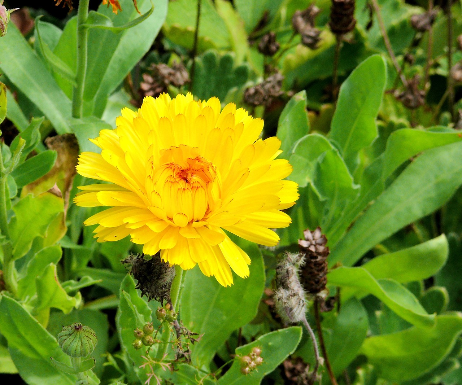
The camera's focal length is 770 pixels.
### Tell me the distance from the camera to the dried seed head located at (x=314, y=260). Use mm. Leave out the unit.
252

### Give me the width of the green round bud located at (x=77, y=340), please. Use mm. Leave out the unit.
11

### Length of the dried seed head located at (x=314, y=260) (longest side)? Use mm. Leave out the unit.
21

### Edge to edge, how wide is the broad green leaf located at (x=220, y=306)? Use mm. Leave out the unit.
26

### How wide does the hand have to open to take the thin brown stem located at (x=336, y=69)? Use mm. Leave out the unit.
2

### camera to the fuzzy seed pod located at (x=151, y=276) distance pls
Use mm. Leave out the unit.
212

